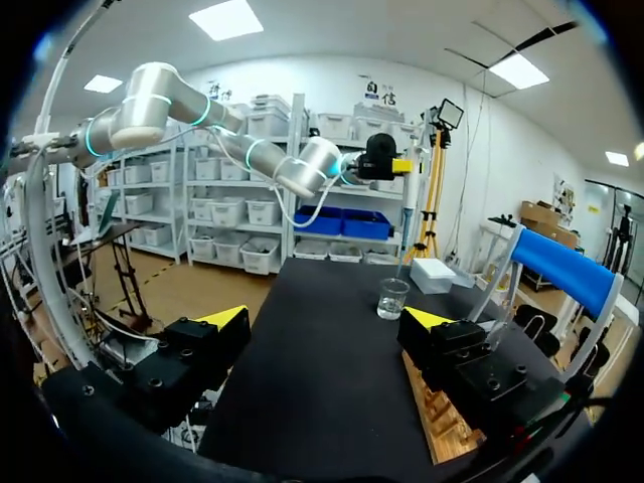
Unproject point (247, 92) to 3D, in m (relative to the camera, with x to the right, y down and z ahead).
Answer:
(-0.976, -1.760, 2.051)

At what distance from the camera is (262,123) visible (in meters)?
1.668

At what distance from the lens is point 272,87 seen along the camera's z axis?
203.2 cm

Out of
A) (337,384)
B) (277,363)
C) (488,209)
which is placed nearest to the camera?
(337,384)

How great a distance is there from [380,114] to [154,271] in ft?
10.233

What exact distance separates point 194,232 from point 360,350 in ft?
7.918

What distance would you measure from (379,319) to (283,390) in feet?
0.915

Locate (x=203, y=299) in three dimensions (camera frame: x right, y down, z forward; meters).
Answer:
(-1.058, 0.556, 1.556)

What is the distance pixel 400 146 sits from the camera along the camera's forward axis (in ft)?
5.543

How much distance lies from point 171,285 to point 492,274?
3284 millimetres

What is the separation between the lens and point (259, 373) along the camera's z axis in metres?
0.282

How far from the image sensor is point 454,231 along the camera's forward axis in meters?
2.365

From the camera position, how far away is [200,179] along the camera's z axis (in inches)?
74.12

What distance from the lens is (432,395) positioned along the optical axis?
8.46 inches

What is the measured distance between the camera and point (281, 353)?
0.334m

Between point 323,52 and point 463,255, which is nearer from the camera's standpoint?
point 323,52

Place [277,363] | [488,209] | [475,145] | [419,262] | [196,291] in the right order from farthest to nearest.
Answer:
[488,209], [475,145], [196,291], [419,262], [277,363]

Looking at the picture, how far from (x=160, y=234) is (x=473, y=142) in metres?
4.231

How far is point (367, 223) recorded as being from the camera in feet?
5.936

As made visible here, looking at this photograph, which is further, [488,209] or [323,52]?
[488,209]

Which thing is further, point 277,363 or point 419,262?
point 419,262

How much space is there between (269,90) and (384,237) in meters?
2.139

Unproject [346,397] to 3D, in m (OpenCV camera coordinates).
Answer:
(0.031, 0.249, 0.254)
